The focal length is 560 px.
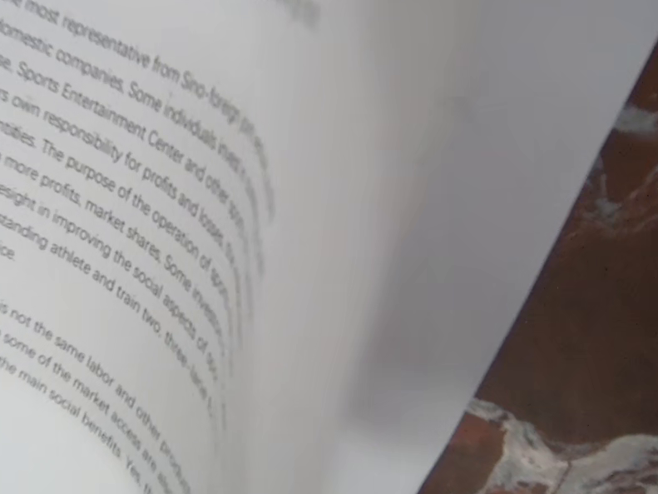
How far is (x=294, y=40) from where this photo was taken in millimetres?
129

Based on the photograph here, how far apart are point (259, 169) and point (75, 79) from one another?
0.05m

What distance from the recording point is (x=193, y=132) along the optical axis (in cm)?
12.8

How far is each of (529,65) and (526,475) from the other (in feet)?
0.32

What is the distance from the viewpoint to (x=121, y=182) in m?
0.13

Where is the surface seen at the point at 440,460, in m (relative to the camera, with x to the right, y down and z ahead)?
(0.027, 0.053, 0.159)

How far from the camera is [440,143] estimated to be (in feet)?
0.46

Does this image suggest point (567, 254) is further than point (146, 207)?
Yes

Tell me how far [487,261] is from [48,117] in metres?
0.11

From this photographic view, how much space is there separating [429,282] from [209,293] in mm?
54

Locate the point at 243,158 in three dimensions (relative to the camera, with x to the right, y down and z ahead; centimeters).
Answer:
(-2.1, -1.9, 13.1)

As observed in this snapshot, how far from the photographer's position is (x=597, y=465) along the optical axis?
16.8cm

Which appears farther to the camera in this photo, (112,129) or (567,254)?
(567,254)

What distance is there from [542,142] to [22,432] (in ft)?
0.48

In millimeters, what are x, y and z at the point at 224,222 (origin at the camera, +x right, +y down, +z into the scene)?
(-26, -5, 134)

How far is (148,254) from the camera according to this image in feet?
0.43

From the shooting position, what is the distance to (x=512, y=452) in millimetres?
162

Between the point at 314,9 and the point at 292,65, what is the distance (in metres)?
0.01

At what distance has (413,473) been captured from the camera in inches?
6.22

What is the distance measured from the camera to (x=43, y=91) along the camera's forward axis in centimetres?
12.0
